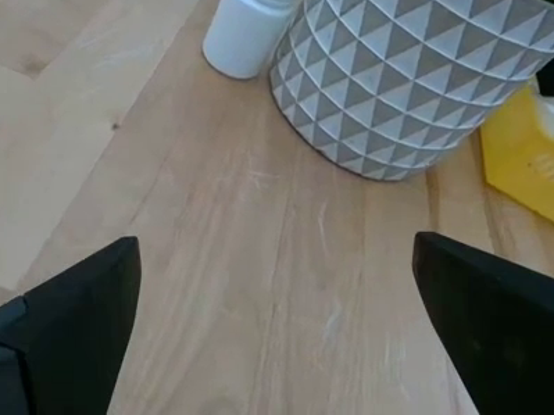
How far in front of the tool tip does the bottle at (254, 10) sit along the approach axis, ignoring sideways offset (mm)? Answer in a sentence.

Counting only the direction the gripper points, the bottle at (254, 10) is ahead of the jaw tips by 164 millimeters.

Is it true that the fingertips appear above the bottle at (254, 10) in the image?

No.

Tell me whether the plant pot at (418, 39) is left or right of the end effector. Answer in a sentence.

Horizontally, the plant pot at (418, 39) is offset from the gripper to the right.

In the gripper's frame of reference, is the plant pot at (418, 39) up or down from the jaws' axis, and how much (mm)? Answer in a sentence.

The gripper's vertical error to the plant pot at (418, 39), expressed in its own frame, is 42 millimeters up.

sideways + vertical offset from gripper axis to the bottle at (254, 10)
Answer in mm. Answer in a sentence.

To center the bottle at (254, 10) on the tool axis, the gripper moves 1 millimeter right and 54 millimeters up.

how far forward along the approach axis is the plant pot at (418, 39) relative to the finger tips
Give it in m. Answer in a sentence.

For the fingertips to be even with the plant pot at (418, 39), the arm must advance 0.117 meters.

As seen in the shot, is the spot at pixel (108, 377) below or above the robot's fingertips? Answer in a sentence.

In the shot, the spot at pixel (108, 377) is below the robot's fingertips.

